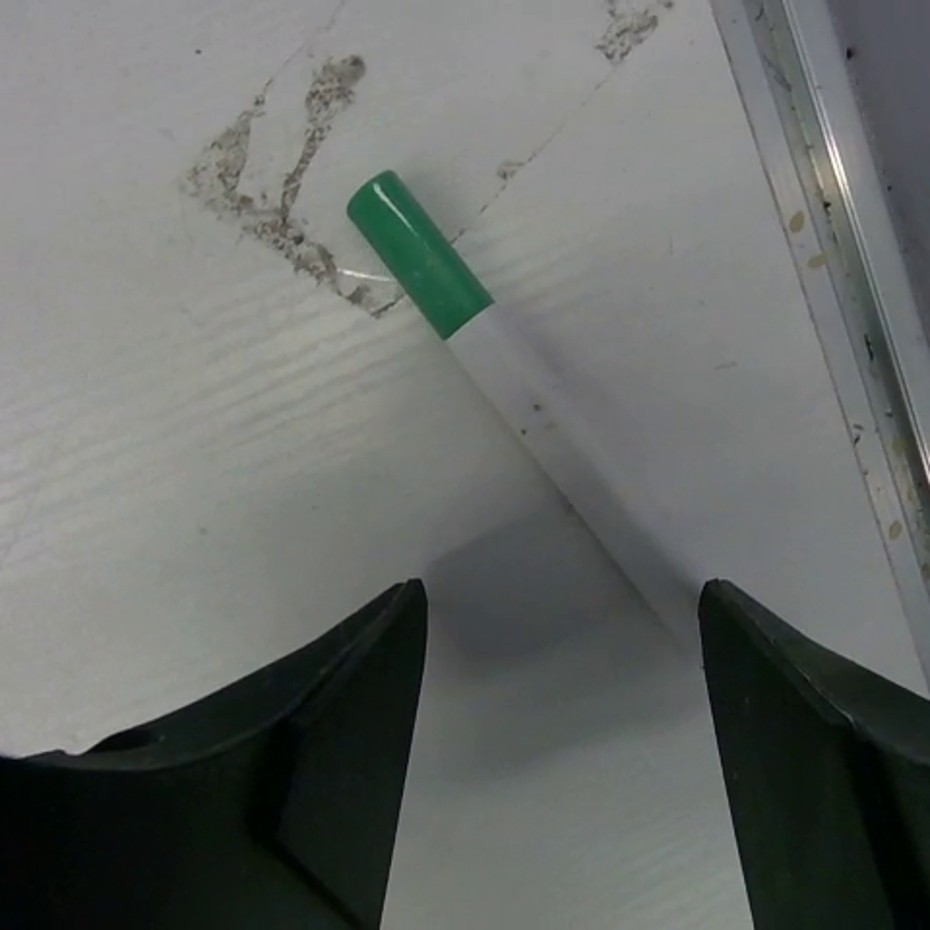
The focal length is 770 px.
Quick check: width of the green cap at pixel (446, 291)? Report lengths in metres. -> 0.012 m.
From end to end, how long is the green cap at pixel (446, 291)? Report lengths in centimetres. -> 3.1 cm.
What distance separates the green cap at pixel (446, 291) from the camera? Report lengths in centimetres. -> 14.5 cm.
